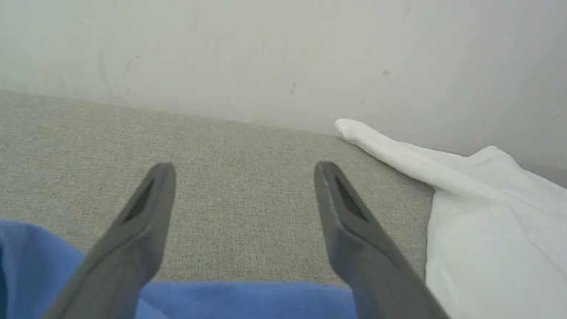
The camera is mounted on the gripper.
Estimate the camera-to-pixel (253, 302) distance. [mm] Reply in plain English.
183 mm, roughly.

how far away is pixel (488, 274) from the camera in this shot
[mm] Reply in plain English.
Approximately 246 mm.

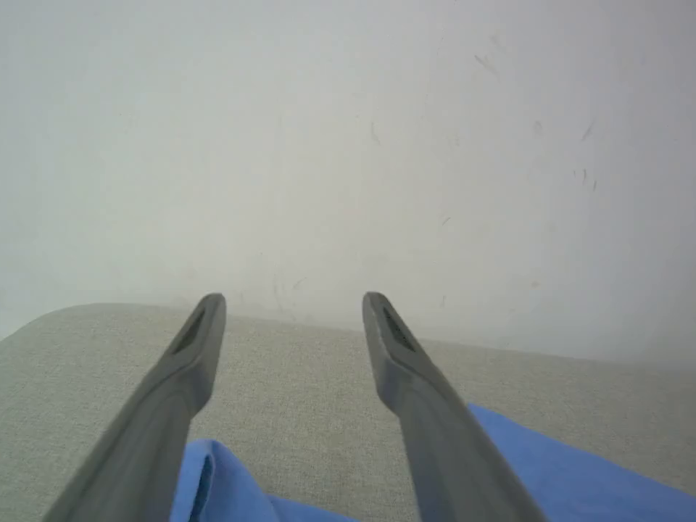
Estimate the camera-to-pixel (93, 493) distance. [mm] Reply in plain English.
47 mm, roughly.

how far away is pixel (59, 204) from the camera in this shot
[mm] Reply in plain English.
Approximately 514 mm.

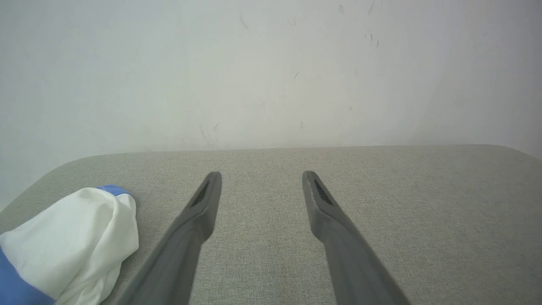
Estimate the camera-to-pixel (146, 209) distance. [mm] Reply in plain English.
281 mm, roughly.

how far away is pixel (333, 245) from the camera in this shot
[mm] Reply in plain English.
Approximately 70 mm.

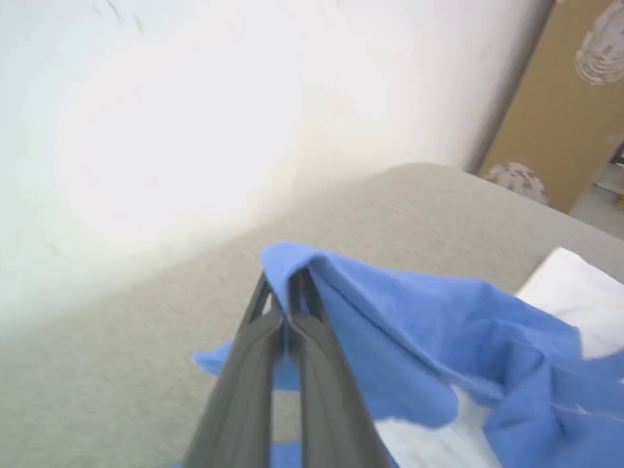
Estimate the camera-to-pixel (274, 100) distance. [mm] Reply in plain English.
425 mm, roughly.

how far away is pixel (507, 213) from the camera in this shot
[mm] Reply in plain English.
Approximately 403 mm.

